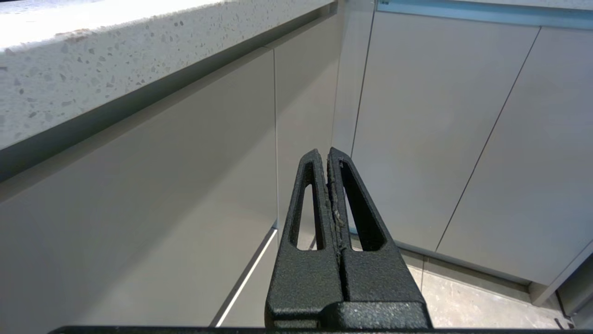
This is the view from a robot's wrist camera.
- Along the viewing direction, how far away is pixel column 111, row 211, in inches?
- I'd say 8.5 in.
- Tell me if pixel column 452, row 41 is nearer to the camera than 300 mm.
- no
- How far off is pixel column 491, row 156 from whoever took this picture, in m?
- I'd estimate 0.725 m.
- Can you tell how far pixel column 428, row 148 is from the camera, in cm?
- About 78.1 cm from the camera.
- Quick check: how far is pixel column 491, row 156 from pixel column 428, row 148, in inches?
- roughly 5.7 in
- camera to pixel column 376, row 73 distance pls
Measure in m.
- The depth is 0.709 m.
